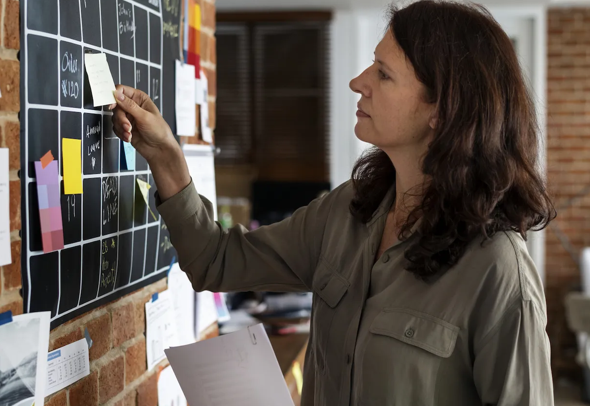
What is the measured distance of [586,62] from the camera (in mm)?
5265

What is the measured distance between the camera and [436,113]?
124 centimetres

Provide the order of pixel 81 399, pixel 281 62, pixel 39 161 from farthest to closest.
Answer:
1. pixel 281 62
2. pixel 81 399
3. pixel 39 161

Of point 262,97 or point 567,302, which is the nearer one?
point 567,302

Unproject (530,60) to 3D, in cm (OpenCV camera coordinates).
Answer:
(181, -109, 527)

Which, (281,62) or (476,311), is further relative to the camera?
(281,62)

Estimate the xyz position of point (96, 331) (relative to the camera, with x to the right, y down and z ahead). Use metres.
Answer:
(-0.36, 0.23, 1.23)

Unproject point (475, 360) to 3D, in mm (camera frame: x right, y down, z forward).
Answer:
(305, 265, 1159)

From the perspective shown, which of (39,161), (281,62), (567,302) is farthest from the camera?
(281,62)

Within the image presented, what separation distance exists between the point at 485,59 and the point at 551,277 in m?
4.52

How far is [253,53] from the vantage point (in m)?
5.25

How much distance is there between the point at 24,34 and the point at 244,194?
441cm

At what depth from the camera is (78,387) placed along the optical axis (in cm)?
116

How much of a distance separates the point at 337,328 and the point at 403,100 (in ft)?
1.48

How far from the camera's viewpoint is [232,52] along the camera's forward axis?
5.26 m

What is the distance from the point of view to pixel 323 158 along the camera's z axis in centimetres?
527

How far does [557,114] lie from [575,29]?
0.66 m

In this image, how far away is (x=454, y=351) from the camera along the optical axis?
117cm

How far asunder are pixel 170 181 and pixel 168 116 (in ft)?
0.88

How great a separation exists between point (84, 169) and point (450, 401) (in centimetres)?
74

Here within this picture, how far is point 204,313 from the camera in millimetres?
1819

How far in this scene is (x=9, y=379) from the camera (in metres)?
0.94

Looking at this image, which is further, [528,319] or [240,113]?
[240,113]
